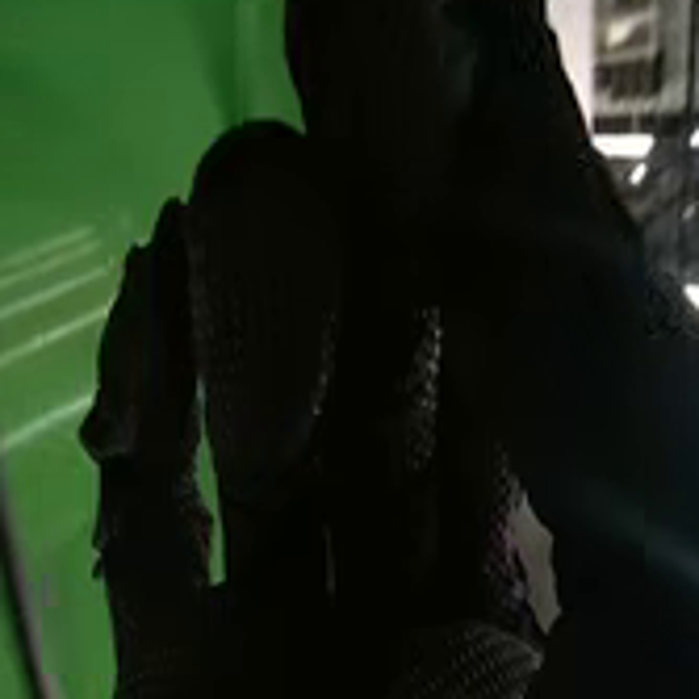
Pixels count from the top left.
Find the depth of the point at (x=52, y=609). Reply in plain English. Answer: From the lens, the point at (x=52, y=609) is about 1152 mm away.
Find the depth of the point at (x=18, y=94). Reply in plain English. Answer: From the lens, the point at (x=18, y=94) is about 954 mm away.
Find the depth of the point at (x=52, y=366). Reply in plain English. Answer: From the lens, the point at (x=52, y=366) is about 1064 mm away.
Find the depth of the point at (x=14, y=328). Reply in plain English. Answer: From the lens, the point at (x=14, y=328) is about 1012 mm away.
Find the depth of the point at (x=52, y=495). Reply in plain English. Answer: From the lens, the point at (x=52, y=495) is about 1119 mm away.
Find the depth of the point at (x=2, y=688). Reply in plain English. Answer: From the lens, the point at (x=2, y=688) is about 1105 mm away.
Along the viewing direction, how far away is the point at (x=173, y=156)? Reply in plain English. Answer: The point at (x=173, y=156) is at a depth of 1129 mm.
Between the point at (x=52, y=366) and the point at (x=52, y=495), how far is it? Reply in plain English. Answer: The straight-line distance between the point at (x=52, y=495) and the point at (x=52, y=366) is 194 mm.
